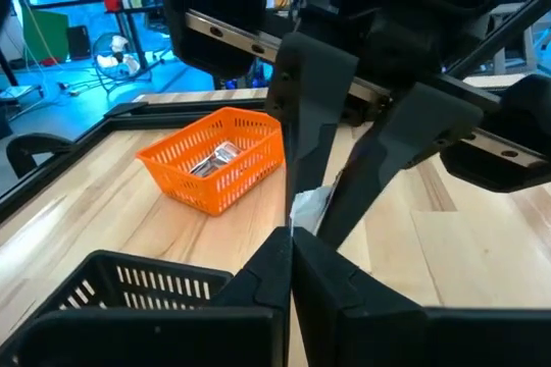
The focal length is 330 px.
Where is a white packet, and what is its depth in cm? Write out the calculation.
Pixel: (302, 216)
Endpoints: (294, 199), (325, 210)
Apparent size = sqrt((325 - 294)^2 + (210 - 199)^2) = 33 px
Real size ≈ 1.3 cm
Distance = focal length * real size / apparent size = 330 * 1.3 / 33 = 13.0 cm
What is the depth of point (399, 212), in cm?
32.8
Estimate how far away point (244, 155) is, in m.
0.34
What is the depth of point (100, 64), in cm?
401.8
